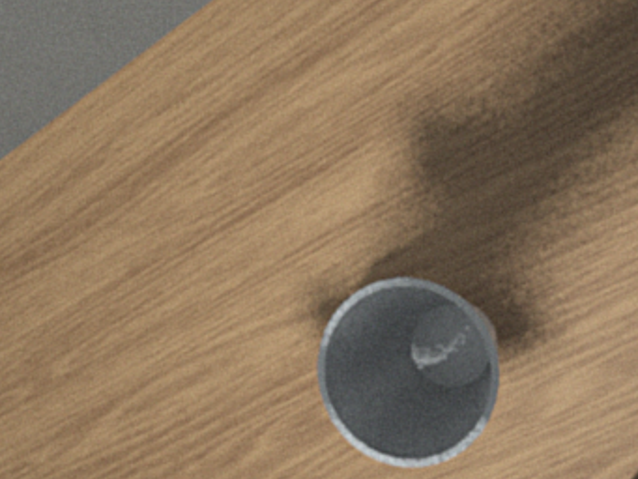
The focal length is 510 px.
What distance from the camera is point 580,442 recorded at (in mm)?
240

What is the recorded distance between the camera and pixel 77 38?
701mm

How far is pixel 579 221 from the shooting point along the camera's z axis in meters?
0.252

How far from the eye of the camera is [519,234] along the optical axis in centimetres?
26.6

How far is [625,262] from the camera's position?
24.0 cm

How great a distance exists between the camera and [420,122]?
0.298 metres

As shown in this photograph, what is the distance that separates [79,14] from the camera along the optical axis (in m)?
0.671

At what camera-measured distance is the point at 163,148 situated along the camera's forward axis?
37.7 centimetres

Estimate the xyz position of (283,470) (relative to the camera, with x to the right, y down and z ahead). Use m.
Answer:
(-0.021, 0.148, 0.318)

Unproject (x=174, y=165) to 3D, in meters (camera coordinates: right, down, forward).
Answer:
(-0.090, -0.045, 0.372)
